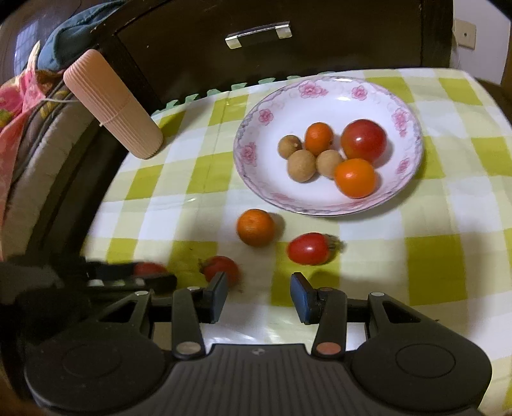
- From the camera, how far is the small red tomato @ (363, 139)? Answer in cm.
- 17.2 cm
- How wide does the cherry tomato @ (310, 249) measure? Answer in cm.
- 2.5 cm
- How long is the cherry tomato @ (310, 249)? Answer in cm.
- 3.5 cm
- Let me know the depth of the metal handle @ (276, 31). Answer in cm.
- 23.1 cm
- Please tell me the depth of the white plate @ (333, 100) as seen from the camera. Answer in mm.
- 242 mm
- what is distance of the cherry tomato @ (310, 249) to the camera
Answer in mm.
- 174 mm
